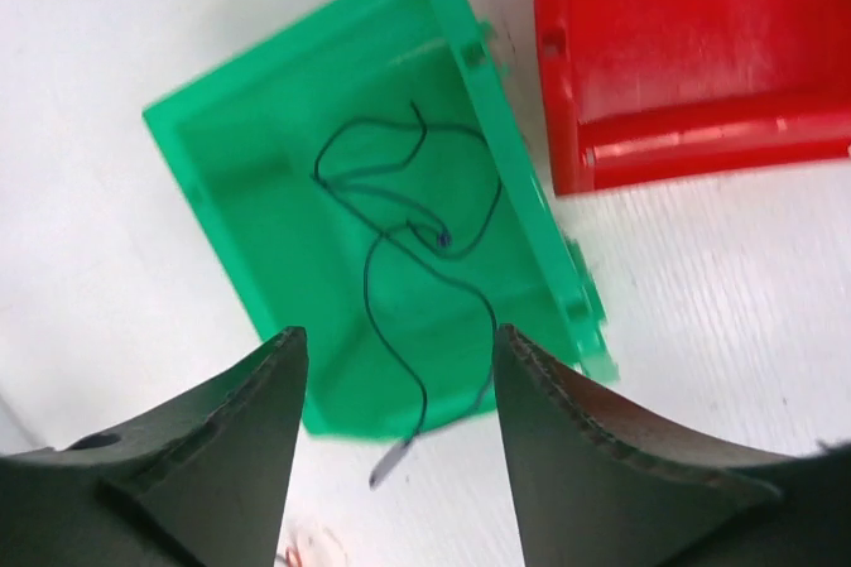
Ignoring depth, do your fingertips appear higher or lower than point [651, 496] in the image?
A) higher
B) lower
A)
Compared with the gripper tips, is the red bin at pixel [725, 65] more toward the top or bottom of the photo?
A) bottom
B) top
B)
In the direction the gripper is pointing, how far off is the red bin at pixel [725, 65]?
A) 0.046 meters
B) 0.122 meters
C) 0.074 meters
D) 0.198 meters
B)
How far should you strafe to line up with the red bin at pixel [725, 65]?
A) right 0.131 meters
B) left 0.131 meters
A)
